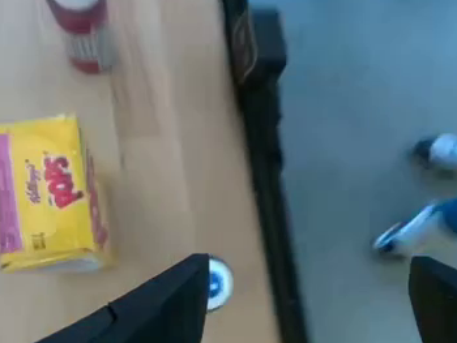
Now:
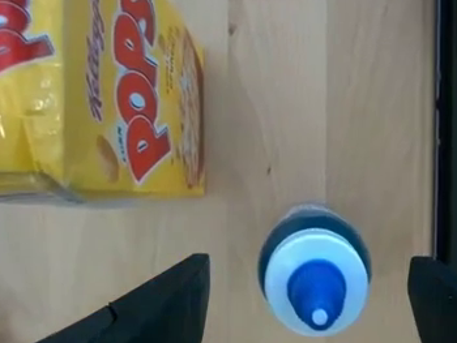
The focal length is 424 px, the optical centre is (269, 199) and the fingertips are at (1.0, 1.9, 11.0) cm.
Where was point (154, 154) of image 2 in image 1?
[103, 238]
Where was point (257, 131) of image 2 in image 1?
[146, 218]
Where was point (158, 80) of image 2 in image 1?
[98, 197]
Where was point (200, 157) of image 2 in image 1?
[111, 239]
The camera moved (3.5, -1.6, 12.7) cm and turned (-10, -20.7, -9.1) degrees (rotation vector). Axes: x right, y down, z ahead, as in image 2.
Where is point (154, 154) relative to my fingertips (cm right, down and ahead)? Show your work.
Match in image 1: (103, 238)
Lens distortion: small
Corrected for the turn = (103, 238) rotated by (10, 20.7, 9.1) degrees = (265, 150)
Disparity in x = 265 - 154 = 111 px
Pixels from centre = 265 - 269 = -4 px
Depth = (focal length * move right - pixels from centre * move ahead) / disparity = (424 * 3.5 - (-4) * 12.7) / 111 = (1484 - (-50.8)) / 111 = 1534.8 / 111 = 13.8 cm
Right of the camera = (x - centre x) * depth / focal length = (154 - 269) * 13.8 / 424 = -3.7 cm
Down from the camera = (y - centre y) * depth / focal length = (154 - 199) * 13.8 / 424 = -1.5 cm
Offset = (right, down, depth) - fingertips = (-3.7, -1.5, 13.8) - (1.0, 1.9, 11.0) = (-4.7, -3.4, 2.8) cm
Would the fingertips close on that exact spot? no
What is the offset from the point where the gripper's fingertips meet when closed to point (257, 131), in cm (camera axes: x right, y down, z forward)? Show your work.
Match in image 1: (146, 218)
Lens distortion: small
Corrected for the turn = (146, 218) rotated by (10, 20.7, 9.1) degrees = (306, 137)
Disparity in x = 306 - 257 = 49 px
Pixels from centre = 306 - 269 = 37 px
Depth = (focal length * move right - pixels from centre * move ahead) / disparity = (424 * 3.5 - 37 * 12.7) / 49 = (1484 - 469.9) / 49 = 1014.1 / 49 = 20.7 cm
Right of the camera = (x - centre x) * depth / focal length = (257 - 269) * 20.7 / 424 = -0.6 cm
Down from the camera = (y - centre y) * depth / focal length = (131 - 199) * 20.7 / 424 = -3.3 cm
Offset = (right, down, depth) - fingertips = (-0.6, -3.3, 20.7) - (1.0, 1.9, 11.0) = (-1.6, -5.2, 9.7) cm
Would the fingertips close on that exact spot? no
